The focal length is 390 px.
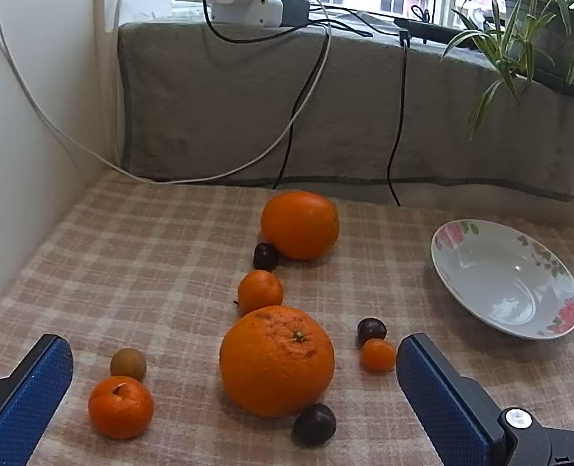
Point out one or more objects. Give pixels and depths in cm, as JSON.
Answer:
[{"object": "large orange", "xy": [278, 361], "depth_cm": 21.5}, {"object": "brown longan", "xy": [128, 364], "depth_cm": 23.3}, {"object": "white floral plate", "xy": [506, 277], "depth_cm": 37.7}]

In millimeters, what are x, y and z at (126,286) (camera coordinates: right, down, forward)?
(-141, 49, 319)

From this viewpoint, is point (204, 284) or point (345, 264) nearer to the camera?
point (204, 284)

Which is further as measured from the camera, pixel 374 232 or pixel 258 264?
pixel 374 232

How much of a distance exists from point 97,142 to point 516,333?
50.7 cm

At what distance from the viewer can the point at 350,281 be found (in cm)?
36.0

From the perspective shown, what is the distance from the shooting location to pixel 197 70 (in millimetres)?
421

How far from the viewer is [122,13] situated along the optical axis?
400 mm

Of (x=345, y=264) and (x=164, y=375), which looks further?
(x=345, y=264)

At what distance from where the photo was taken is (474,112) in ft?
1.44

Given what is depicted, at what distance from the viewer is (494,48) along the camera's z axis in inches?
12.91

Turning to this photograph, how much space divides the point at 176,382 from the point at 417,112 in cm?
39.9

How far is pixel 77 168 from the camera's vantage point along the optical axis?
0.41 metres

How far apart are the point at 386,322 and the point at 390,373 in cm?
5.7

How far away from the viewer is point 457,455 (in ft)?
0.23

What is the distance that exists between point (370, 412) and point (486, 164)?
1.264 ft

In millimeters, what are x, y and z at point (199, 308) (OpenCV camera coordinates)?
(-71, 63, 309)

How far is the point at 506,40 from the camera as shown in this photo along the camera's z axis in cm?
31.4
